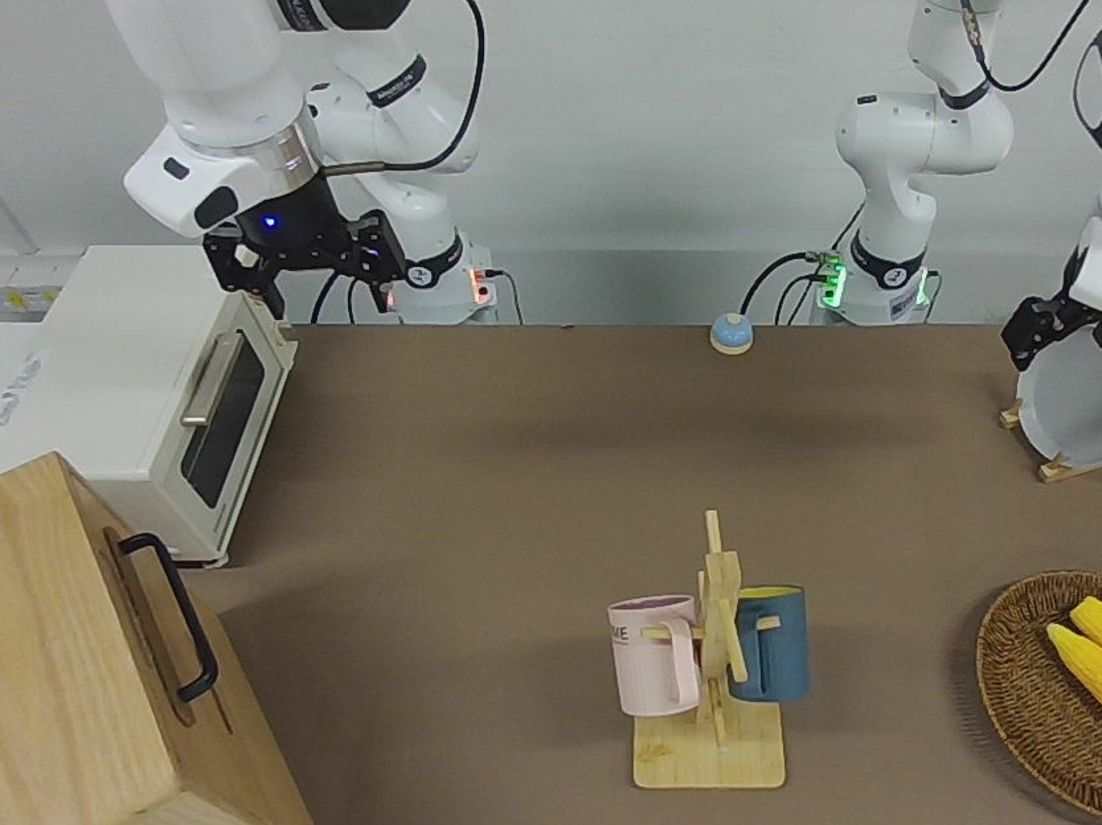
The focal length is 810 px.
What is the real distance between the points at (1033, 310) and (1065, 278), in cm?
3.8
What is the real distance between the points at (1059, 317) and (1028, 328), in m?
0.029
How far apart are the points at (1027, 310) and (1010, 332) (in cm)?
4.0
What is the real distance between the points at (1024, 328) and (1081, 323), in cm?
5.1
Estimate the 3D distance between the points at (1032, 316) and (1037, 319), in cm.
0.7
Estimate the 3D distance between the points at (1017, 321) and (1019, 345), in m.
0.023
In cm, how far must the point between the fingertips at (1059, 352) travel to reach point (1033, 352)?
6.8
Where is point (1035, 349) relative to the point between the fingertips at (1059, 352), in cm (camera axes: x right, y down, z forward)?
-4.8, 0.5, -5.1
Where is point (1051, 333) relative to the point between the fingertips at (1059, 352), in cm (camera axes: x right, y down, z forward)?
-4.0, -0.8, -6.6
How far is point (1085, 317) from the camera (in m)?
0.765
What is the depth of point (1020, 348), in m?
0.793
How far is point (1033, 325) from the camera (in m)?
0.761
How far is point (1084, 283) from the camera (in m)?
0.661
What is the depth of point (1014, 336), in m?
0.803
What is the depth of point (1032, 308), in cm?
76.1
